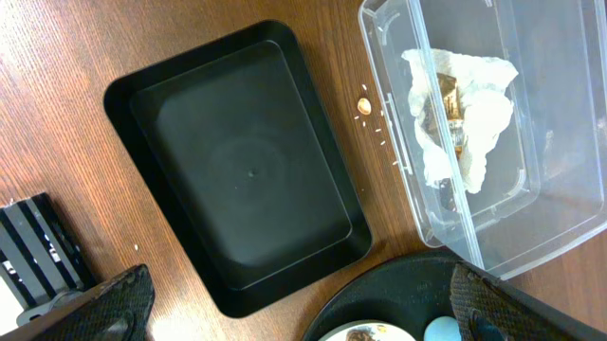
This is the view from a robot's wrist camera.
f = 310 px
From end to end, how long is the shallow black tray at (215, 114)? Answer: Probably 28.1 cm.
